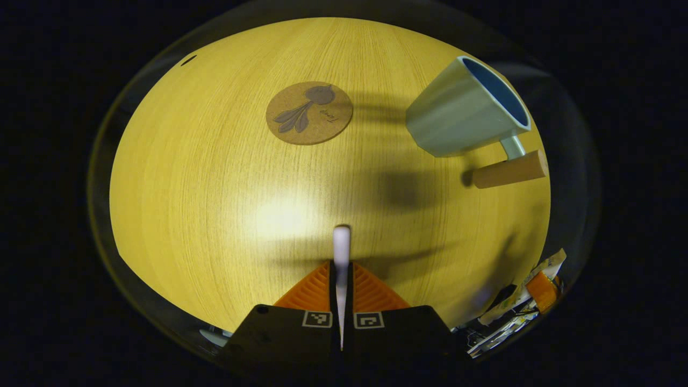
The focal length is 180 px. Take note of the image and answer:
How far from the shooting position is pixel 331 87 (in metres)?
0.145

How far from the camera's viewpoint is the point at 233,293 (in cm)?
13.0

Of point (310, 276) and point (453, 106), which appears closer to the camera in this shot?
point (453, 106)

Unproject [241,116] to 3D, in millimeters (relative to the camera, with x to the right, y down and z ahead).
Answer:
(-106, -95, 134)

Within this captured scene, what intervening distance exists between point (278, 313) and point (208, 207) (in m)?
0.131

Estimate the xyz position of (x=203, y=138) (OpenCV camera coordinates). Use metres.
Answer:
(-0.150, -0.073, 0.127)

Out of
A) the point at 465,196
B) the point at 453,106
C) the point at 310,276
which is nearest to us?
the point at 453,106

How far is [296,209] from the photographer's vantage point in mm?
141

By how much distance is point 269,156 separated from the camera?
0.139m

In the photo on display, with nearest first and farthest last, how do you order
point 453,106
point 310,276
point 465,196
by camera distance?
point 453,106
point 310,276
point 465,196

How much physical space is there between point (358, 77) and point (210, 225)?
240 millimetres

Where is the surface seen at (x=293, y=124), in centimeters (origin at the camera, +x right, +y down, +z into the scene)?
(-4.6, -7.6, 13.9)

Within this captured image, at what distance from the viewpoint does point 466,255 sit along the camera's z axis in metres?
0.162

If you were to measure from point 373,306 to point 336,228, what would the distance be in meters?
0.075

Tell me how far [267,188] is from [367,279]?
117 mm

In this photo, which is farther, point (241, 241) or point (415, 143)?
point (415, 143)

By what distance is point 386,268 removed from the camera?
0.150 metres

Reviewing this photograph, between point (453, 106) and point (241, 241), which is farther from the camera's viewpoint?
point (241, 241)

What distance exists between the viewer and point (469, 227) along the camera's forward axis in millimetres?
163

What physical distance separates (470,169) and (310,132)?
0.185 metres

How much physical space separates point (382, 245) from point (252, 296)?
5.87 inches

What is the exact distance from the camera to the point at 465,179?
0.535 ft

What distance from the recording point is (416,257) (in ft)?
0.504
